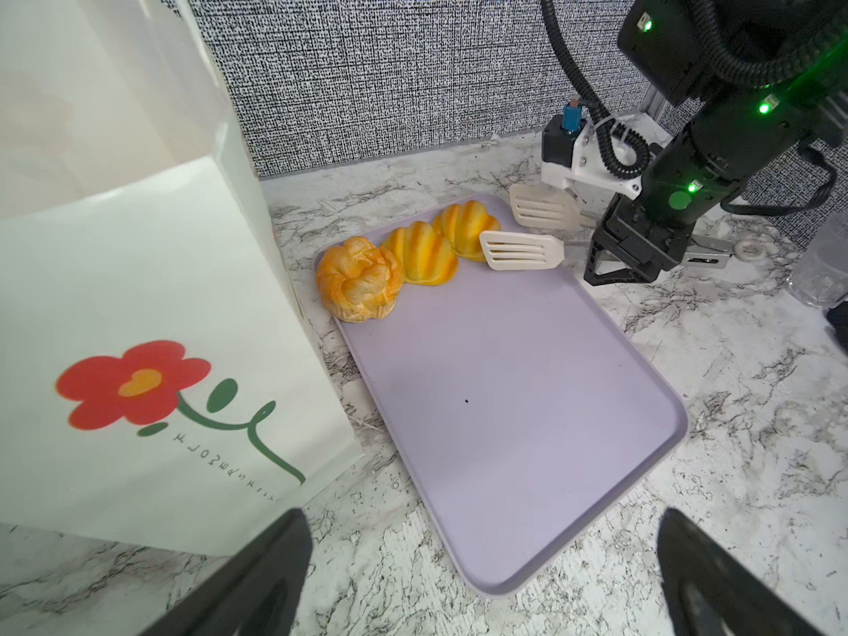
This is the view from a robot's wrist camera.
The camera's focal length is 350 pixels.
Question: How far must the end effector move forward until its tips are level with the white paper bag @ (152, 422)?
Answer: 4.1 cm

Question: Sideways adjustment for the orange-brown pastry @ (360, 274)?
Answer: left by 11.5 cm

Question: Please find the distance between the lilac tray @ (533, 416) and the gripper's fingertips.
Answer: 25.7 cm

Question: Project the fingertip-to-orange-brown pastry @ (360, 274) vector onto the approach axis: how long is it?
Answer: 27.4 cm

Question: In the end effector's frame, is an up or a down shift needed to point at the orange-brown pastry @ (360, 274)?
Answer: down

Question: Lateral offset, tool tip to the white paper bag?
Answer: left by 12.1 cm

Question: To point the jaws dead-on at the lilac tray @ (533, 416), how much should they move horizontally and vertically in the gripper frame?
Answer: right by 5.6 cm / down by 14.1 cm

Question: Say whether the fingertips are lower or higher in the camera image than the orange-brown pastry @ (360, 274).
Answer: lower

